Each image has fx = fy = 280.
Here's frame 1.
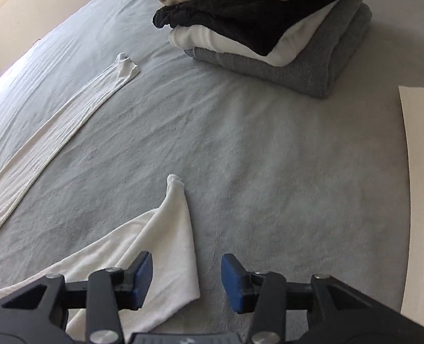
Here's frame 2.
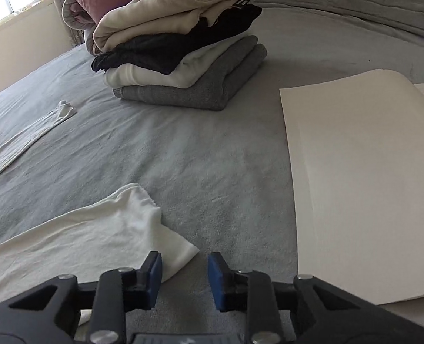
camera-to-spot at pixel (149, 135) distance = 29.1 centimeters
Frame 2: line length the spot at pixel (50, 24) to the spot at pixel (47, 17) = 7.2 centimeters
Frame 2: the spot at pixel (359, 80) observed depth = 24.3 centimeters
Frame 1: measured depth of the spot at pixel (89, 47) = 56.9 centimeters
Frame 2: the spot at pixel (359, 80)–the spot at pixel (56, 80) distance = 80.6 centimeters
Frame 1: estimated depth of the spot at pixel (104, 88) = 39.2 centimeters
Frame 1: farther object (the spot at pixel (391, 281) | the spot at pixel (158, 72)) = The spot at pixel (158, 72)
